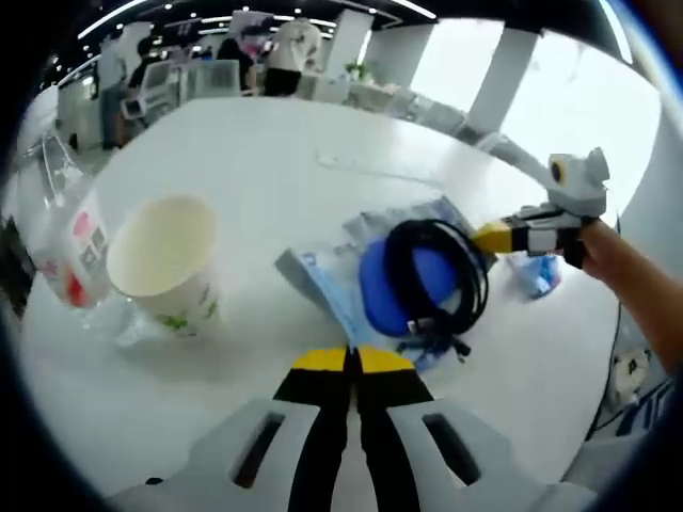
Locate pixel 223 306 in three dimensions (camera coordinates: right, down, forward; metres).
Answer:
(-0.098, 0.044, 0.151)

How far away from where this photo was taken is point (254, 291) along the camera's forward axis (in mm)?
169

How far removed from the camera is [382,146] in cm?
50.4

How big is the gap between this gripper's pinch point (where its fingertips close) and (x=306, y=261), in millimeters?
49

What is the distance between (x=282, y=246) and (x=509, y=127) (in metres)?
2.970

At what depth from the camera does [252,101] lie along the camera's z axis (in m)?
0.603

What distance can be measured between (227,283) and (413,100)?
9.226ft

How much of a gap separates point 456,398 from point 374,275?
0.421ft

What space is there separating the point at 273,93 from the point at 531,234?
2.627 metres

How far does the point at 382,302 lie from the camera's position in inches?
5.63

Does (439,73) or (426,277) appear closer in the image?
(426,277)

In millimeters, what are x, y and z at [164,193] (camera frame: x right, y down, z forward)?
(-240, -73, 213)

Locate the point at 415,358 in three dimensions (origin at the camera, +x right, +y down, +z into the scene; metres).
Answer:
(0.044, 0.074, 0.136)

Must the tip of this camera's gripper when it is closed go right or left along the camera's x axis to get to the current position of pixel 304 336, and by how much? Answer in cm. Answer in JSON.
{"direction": "left", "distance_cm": 3.1}

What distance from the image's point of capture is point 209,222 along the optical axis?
106 millimetres

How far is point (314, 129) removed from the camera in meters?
0.476

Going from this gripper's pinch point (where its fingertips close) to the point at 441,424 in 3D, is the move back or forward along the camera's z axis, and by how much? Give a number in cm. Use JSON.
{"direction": "back", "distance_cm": 7.4}

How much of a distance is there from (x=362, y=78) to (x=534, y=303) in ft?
10.992

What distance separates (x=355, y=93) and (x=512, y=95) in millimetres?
2122

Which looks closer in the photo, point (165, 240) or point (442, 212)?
point (165, 240)

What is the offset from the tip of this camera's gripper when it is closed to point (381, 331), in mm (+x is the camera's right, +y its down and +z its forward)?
(22, 1, 13)

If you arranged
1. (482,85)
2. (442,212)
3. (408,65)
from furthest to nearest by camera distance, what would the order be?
(408,65)
(482,85)
(442,212)

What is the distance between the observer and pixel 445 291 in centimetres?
16.7

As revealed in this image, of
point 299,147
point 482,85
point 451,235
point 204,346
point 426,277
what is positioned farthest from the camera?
point 482,85

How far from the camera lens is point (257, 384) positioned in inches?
4.76

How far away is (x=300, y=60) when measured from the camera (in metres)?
1.694

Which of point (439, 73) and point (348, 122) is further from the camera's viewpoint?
point (439, 73)
